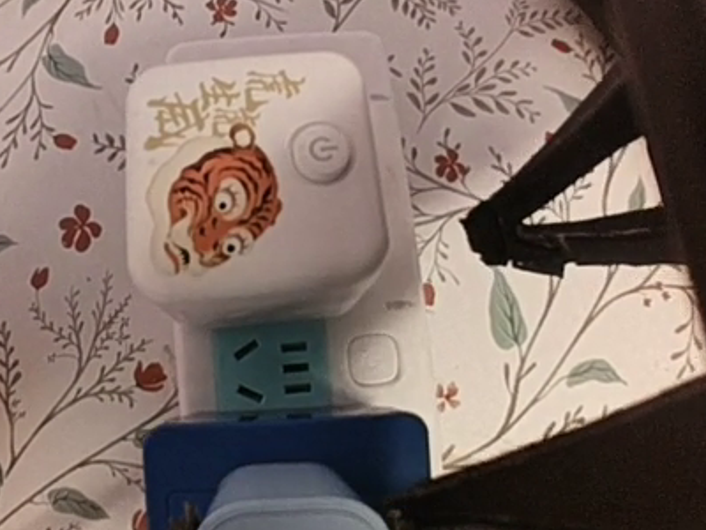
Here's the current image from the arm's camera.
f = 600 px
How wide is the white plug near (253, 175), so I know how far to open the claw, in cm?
5.4

